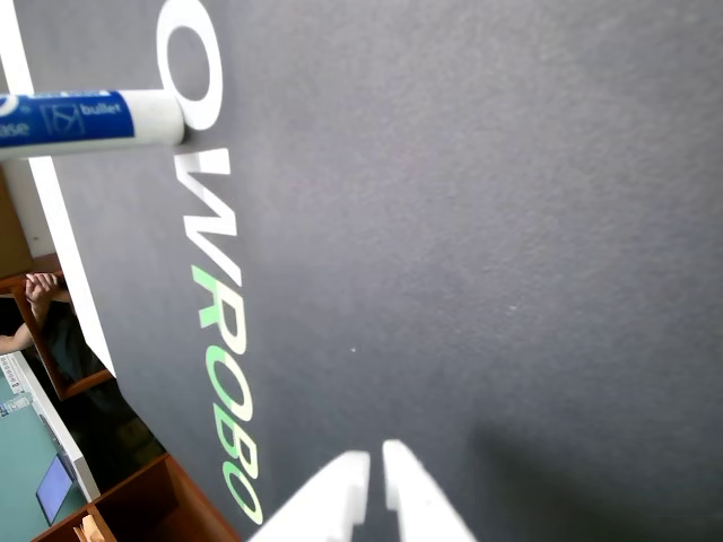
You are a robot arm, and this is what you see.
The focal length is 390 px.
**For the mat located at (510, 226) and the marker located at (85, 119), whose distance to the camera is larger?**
marker

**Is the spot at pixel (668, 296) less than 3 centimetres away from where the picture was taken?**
No.

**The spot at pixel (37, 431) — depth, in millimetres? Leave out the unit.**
2246

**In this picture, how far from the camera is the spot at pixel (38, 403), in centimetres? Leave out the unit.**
180.0

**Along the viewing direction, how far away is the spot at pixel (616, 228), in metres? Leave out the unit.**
0.064

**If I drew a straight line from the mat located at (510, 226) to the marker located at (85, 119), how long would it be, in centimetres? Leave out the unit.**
12.2

